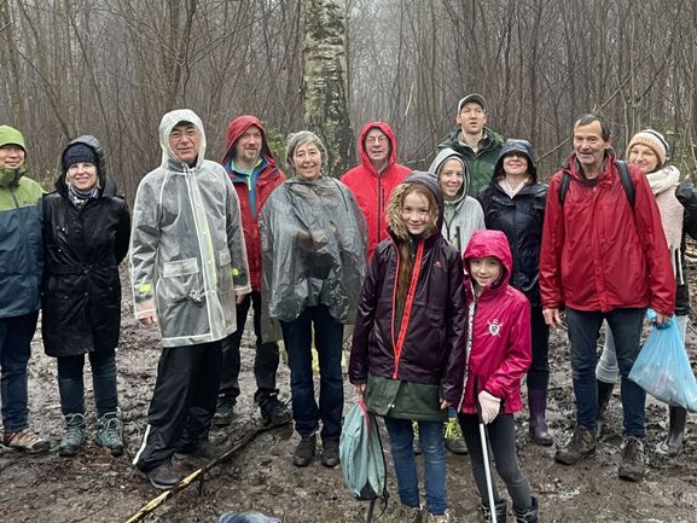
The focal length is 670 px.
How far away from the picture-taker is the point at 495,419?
129 inches

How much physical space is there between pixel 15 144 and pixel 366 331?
253 centimetres

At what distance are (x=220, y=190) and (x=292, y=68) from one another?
7214mm

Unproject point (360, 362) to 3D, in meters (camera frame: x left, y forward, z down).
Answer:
(-0.06, 3.45, 0.52)

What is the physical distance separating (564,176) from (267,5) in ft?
27.8

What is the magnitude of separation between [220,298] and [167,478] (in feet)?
3.53

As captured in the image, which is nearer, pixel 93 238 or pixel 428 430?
pixel 428 430

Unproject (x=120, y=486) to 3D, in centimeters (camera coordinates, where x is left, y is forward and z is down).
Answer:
(134, 396, 132)

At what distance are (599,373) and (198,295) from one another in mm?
2711

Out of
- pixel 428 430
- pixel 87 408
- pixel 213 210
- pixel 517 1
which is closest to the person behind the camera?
pixel 428 430

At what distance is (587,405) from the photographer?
163 inches

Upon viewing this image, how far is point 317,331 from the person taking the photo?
418 centimetres

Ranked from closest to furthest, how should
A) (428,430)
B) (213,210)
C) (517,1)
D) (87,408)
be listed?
1. (428,430)
2. (213,210)
3. (87,408)
4. (517,1)

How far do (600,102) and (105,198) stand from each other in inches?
378

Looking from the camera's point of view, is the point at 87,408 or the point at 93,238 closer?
the point at 93,238

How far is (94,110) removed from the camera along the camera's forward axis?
13.9m

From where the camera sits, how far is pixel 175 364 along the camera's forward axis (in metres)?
3.89

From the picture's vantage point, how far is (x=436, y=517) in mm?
3304

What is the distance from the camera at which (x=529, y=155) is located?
4.15 metres

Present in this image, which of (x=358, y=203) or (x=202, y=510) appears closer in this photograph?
(x=202, y=510)

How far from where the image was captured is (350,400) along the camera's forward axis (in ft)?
17.6

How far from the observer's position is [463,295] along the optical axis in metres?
3.28

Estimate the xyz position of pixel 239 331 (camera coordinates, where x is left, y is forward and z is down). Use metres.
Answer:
(0.77, 4.75, 0.49)
